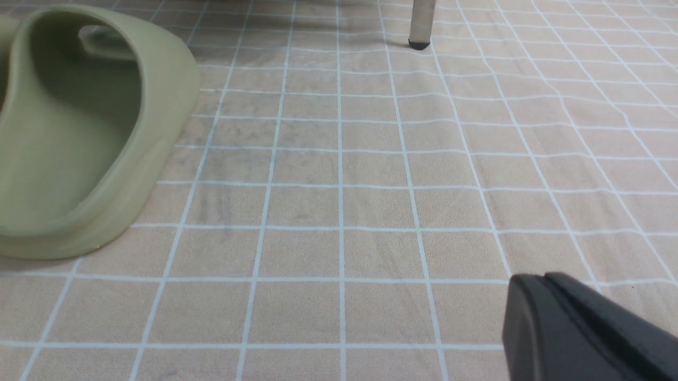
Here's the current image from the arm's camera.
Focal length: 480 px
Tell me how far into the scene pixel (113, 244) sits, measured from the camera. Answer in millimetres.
276

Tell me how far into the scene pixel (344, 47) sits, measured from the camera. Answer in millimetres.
471

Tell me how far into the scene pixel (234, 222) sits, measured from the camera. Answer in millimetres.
294

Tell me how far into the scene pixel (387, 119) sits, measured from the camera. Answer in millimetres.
384

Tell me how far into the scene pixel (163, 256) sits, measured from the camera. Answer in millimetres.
272

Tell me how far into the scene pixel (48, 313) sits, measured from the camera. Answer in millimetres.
242

